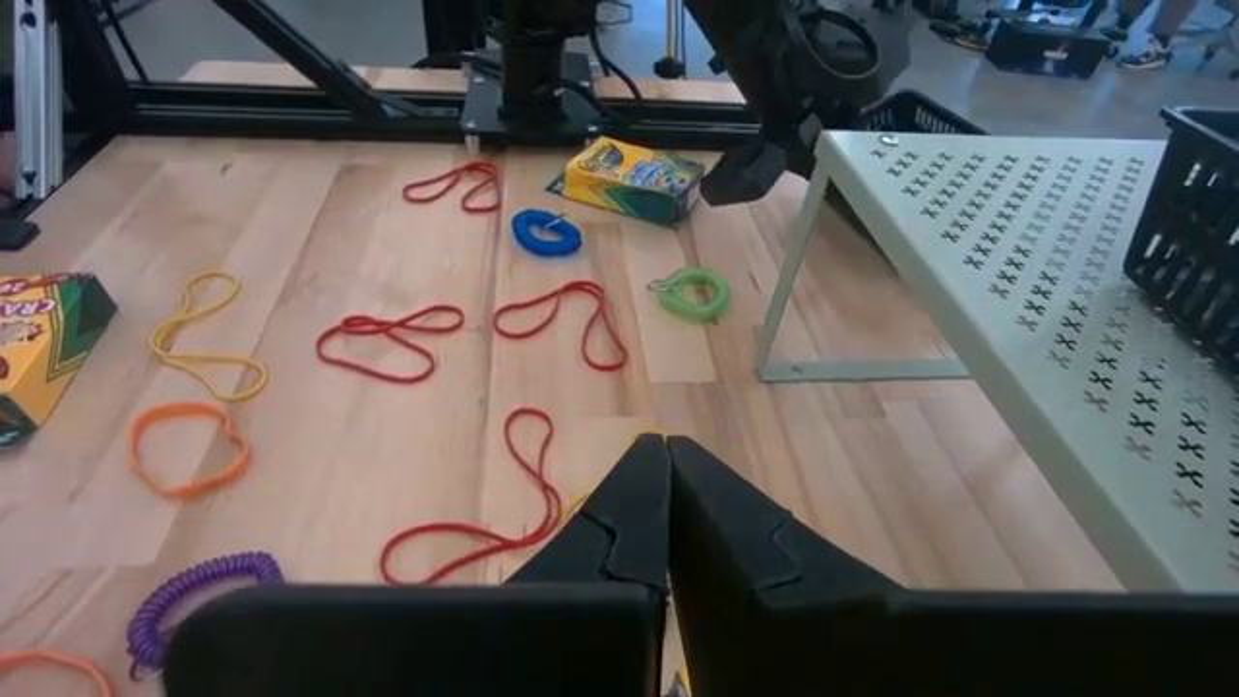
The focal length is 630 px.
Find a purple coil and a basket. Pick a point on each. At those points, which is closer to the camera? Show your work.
Purple coil: at (252, 564), depth ≈ 26.9 cm
Basket: at (1181, 264), depth ≈ 18.8 cm
Comparison: 18.8 < 26.9
Closer to the camera: basket
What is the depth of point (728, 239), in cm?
49.3
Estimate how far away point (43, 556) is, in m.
0.268
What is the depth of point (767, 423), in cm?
35.7
